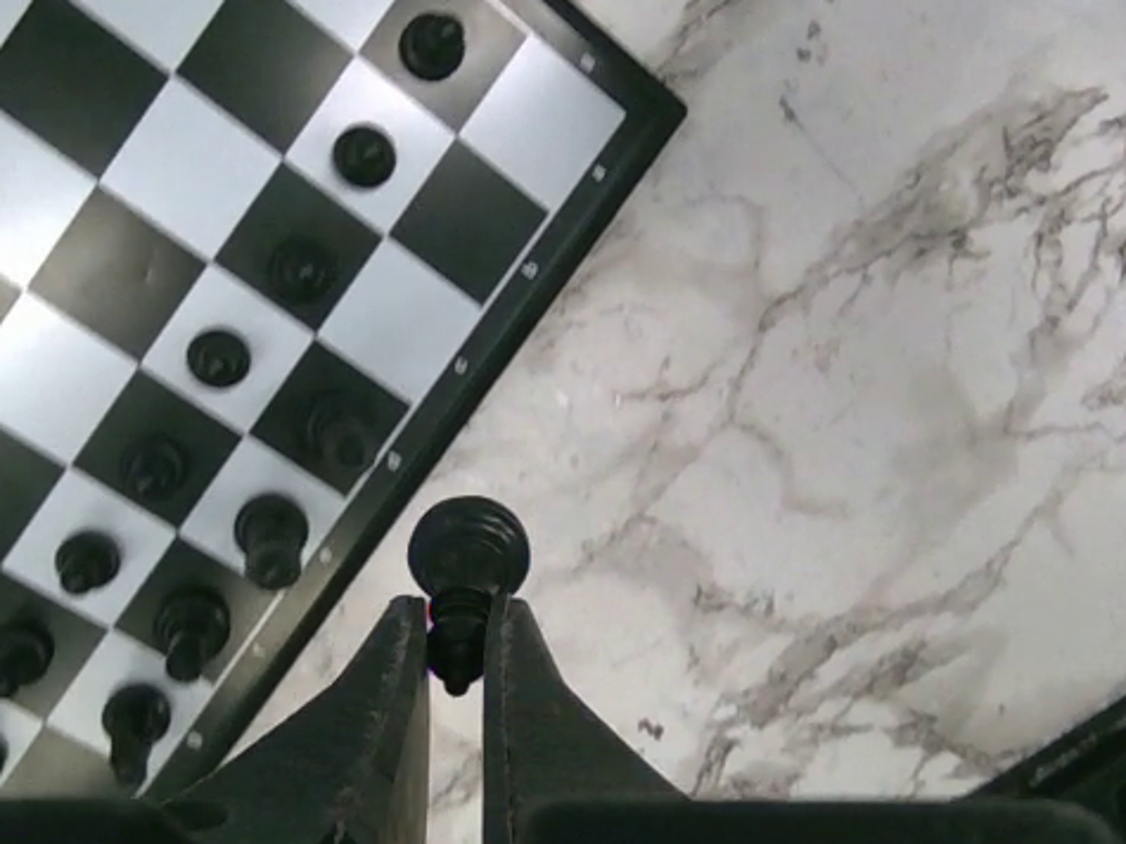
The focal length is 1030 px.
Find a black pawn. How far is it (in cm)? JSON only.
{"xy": [269, 522], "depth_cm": 27.0}
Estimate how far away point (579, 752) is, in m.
0.089
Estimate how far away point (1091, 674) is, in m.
0.376
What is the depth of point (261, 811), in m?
0.074
